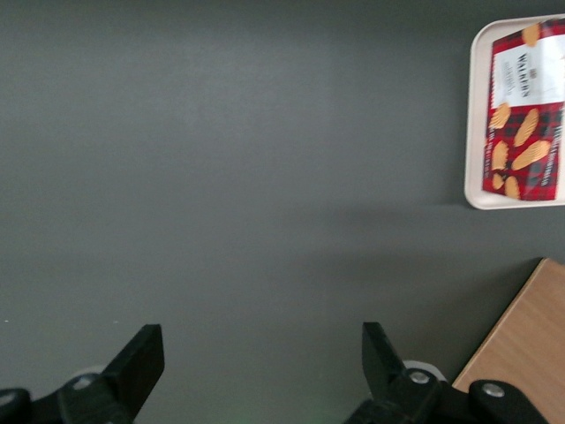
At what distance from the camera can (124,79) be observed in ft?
1.71

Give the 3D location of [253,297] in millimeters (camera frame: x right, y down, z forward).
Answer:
(-55, 141, 600)

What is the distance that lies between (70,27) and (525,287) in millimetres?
816

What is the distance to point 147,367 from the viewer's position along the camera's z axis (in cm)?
13.2

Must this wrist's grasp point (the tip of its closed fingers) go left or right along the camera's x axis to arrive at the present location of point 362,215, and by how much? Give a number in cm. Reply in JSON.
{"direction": "right", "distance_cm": 13.6}

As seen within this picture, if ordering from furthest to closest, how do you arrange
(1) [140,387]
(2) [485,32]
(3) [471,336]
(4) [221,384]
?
(4) [221,384] → (3) [471,336] → (2) [485,32] → (1) [140,387]

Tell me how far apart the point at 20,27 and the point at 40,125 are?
0.14 meters

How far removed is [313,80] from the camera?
1.659 feet

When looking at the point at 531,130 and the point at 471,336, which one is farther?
the point at 471,336

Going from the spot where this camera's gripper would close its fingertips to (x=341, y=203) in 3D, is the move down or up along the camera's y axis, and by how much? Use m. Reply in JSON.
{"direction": "up", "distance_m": 0.073}

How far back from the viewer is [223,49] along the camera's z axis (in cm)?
50.3

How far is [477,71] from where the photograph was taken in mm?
488

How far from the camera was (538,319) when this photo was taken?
1.663 ft

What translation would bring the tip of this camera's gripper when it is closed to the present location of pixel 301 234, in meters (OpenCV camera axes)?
(0.039, -0.023, 0.402)

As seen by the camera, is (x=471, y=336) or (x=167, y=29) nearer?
(x=167, y=29)

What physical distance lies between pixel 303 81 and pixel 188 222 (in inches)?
11.40

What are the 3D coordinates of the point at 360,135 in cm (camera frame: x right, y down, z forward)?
(11.5, -12.3, 52.0)

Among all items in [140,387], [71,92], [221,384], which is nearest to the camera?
[140,387]

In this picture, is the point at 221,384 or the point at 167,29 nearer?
the point at 167,29

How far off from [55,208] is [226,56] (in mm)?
388

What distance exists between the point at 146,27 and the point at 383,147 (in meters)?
0.39

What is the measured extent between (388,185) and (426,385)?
464 mm

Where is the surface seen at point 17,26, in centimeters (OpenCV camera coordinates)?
(-40.1, -28.4, 51.3)

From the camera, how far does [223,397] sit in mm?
659

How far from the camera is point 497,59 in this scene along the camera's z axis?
1.539ft

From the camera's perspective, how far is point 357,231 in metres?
0.56

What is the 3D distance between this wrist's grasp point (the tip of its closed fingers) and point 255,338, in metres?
0.49
